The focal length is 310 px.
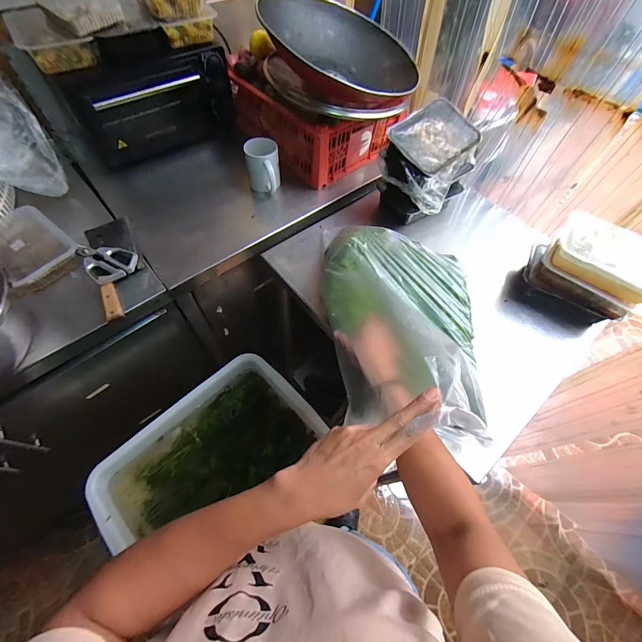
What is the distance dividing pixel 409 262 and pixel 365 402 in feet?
1.001

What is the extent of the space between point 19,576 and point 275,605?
1.437 meters

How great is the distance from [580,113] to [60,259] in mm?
1030

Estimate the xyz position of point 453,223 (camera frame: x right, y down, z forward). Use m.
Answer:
(0.393, -0.289, 0.922)

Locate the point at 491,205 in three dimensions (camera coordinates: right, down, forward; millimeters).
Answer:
(457, -309, 833)

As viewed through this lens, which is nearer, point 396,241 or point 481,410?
point 481,410

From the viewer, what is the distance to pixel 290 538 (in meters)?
0.355

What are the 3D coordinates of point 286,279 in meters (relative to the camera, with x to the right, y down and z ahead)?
(-0.076, -0.090, 0.680)

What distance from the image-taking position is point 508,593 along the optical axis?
0.231 m

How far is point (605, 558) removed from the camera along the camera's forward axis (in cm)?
116.2

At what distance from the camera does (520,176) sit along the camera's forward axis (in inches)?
28.88

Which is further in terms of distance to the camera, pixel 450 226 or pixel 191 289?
pixel 450 226

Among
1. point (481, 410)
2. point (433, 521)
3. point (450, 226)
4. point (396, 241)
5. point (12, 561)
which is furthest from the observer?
point (12, 561)

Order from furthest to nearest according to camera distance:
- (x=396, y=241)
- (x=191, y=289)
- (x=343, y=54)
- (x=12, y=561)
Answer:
(x=12, y=561) > (x=343, y=54) > (x=191, y=289) > (x=396, y=241)

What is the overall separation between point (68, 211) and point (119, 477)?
25.98 inches

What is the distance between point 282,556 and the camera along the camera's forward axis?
316 mm

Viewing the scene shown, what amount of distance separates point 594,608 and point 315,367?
1224 millimetres

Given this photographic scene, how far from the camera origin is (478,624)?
8.72 inches

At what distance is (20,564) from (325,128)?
5.444ft

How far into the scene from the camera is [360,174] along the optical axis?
2.919 ft

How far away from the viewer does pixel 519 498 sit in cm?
120.7

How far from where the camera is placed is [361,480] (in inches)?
11.11

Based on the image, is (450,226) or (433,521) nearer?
(433,521)
